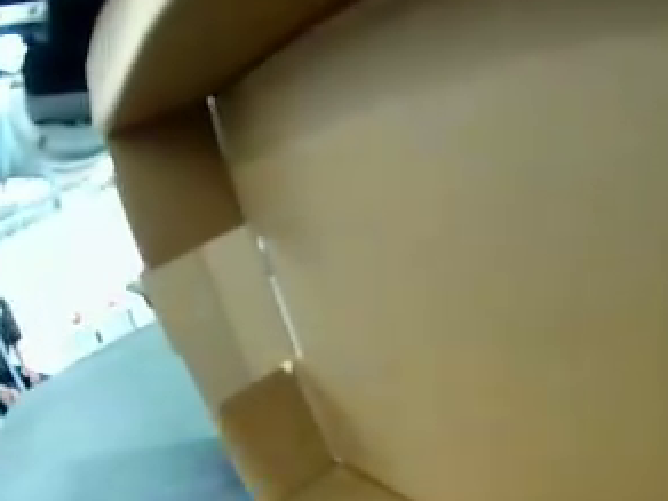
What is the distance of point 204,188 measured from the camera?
5.87 inches

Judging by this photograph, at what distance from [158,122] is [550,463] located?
14.0 centimetres

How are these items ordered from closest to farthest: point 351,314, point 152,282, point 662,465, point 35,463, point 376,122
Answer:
point 662,465
point 376,122
point 351,314
point 152,282
point 35,463

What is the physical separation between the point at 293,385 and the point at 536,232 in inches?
4.57

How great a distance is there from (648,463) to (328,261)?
0.284 feet

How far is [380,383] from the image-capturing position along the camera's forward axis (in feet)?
0.40

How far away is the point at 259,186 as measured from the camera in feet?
0.46

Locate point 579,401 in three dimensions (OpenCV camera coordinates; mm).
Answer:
(42, 24, 71)

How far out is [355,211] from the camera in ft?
0.35

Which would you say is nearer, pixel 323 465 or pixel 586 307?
pixel 586 307

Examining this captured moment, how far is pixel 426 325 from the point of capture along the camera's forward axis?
99 mm

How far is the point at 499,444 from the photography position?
3.58 inches

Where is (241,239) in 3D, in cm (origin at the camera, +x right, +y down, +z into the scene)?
(-3.0, -0.5, 15.5)

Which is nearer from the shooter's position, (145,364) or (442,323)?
(442,323)

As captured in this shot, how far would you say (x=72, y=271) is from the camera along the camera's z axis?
252.6cm

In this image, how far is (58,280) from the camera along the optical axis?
2494 millimetres

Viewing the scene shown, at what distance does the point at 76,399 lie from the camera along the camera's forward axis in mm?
392

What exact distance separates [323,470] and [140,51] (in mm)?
150

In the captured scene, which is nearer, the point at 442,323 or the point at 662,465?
the point at 662,465

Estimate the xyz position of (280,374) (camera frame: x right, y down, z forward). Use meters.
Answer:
(-0.019, 0.042, 0.161)

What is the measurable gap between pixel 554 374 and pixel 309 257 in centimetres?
7.3

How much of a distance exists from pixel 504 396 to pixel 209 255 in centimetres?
10.3

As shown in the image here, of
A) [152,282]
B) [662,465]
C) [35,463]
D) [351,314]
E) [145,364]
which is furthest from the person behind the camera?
[145,364]
